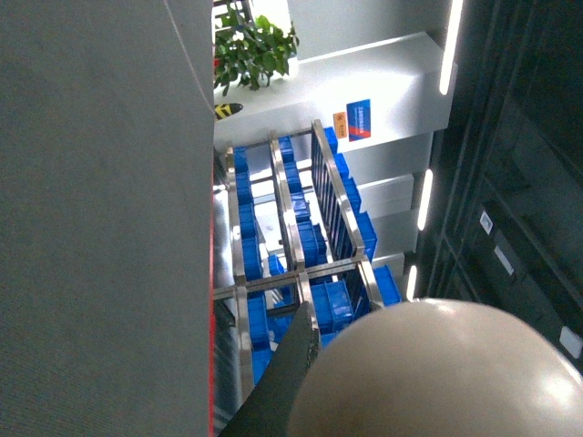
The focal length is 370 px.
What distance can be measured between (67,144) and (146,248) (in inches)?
6.80

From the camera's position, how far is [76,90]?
0.410 metres

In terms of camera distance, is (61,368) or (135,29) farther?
(135,29)

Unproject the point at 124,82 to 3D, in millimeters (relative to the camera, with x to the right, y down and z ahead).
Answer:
(-266, -218, 547)

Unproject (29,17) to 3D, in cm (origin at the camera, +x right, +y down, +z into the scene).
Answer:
(-26.6, -20.6, 35.7)

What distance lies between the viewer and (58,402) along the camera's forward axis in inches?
10.94

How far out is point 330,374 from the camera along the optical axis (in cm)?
8.0

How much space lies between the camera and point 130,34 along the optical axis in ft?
2.035

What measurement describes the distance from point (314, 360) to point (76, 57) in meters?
0.486

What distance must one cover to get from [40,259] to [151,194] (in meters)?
0.276

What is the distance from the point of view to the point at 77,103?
40.6 centimetres

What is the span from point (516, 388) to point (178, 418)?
502mm

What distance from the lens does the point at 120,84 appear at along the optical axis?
534 mm

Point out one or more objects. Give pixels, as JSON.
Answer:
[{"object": "stainless steel rack", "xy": [295, 238]}]

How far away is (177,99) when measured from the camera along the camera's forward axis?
81.3 centimetres

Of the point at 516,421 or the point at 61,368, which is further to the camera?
the point at 61,368

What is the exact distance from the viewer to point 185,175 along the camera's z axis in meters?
0.757

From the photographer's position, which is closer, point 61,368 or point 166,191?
point 61,368
